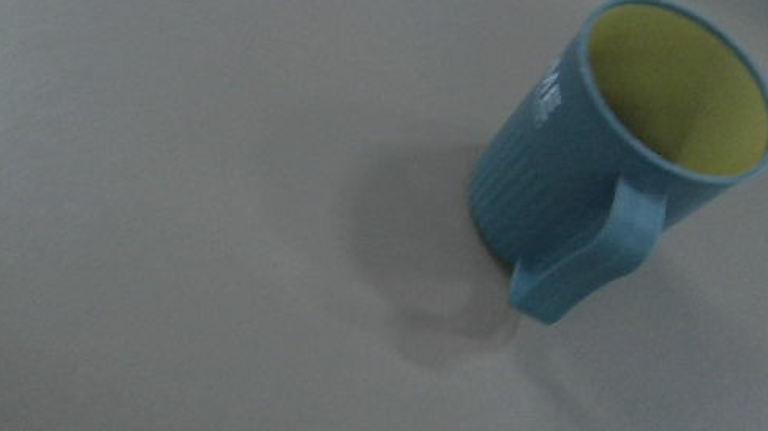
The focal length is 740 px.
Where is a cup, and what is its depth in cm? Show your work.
Pixel: (653, 114)
Edges: (483, 240), (737, 44)
Apparent size = sqrt((737 - 483)^2 + (240 - 44)^2) = 321 px
Real size: about 12.3 cm
Distance from the camera = focal length * real size / apparent size = 740 * 12.3 / 321 = 28.4 cm
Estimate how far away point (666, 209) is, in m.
0.246
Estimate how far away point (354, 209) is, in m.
0.316
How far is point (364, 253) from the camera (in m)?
0.306
